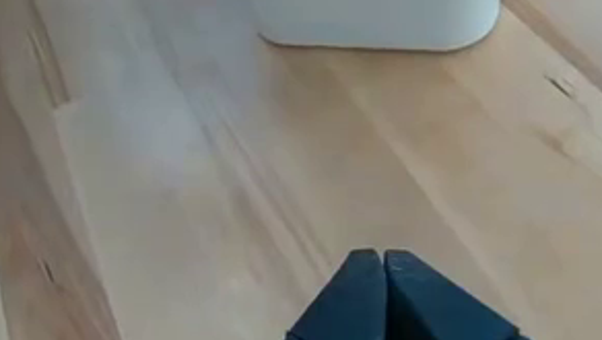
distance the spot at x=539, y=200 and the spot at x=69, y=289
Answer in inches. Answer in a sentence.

It's about 7.7 inches.

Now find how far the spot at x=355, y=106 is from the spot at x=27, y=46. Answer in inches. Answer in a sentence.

That's roughly 8.2 inches.

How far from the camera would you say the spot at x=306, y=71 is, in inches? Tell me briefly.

Approximately 12.9 inches.

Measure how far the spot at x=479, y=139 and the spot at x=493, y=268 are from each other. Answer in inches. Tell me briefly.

About 2.4 inches, straight-line.

